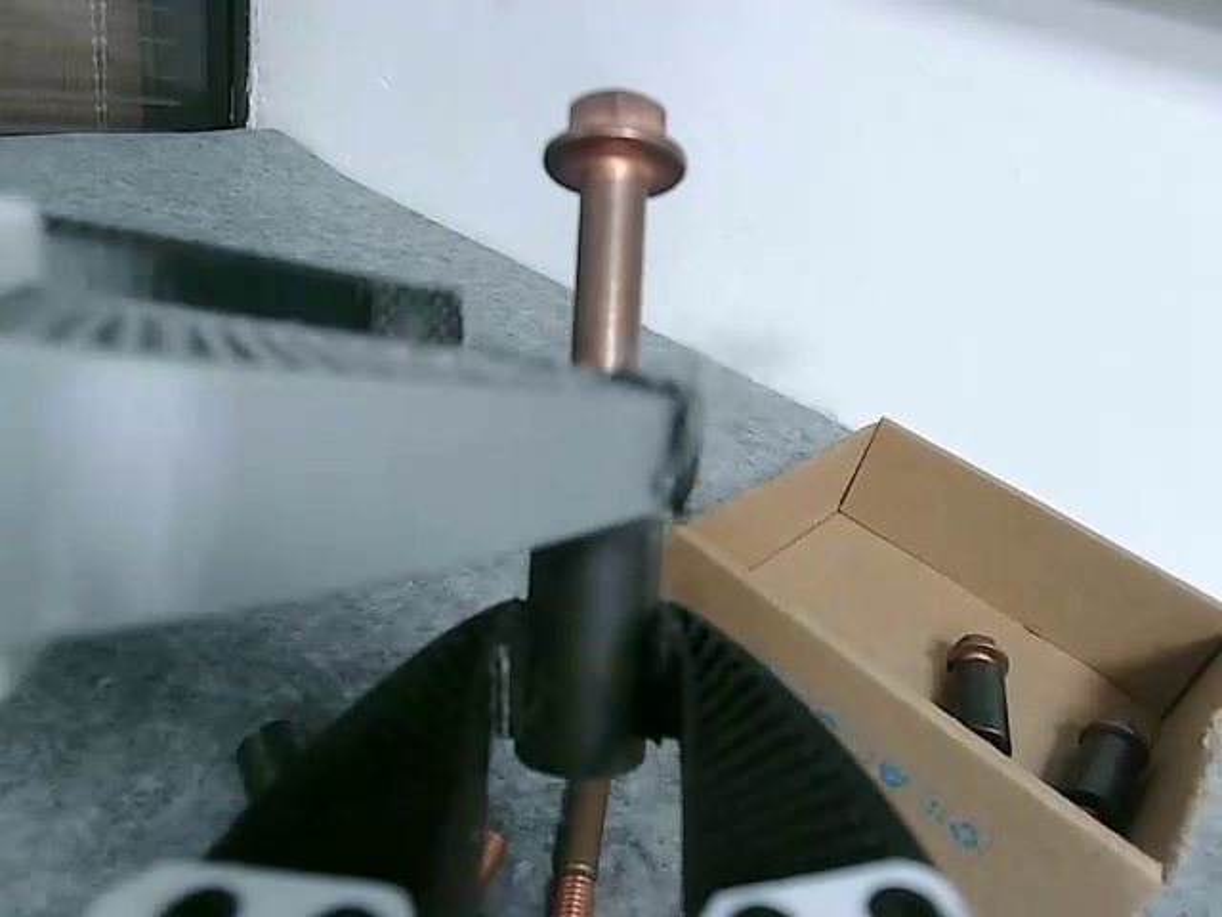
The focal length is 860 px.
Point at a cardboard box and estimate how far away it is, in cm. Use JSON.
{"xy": [881, 553], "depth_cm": 37.1}
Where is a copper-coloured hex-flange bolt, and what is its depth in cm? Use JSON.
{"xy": [978, 667], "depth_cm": 29.7}
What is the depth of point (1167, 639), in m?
0.318
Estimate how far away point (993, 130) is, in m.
0.394
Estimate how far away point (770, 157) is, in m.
0.459
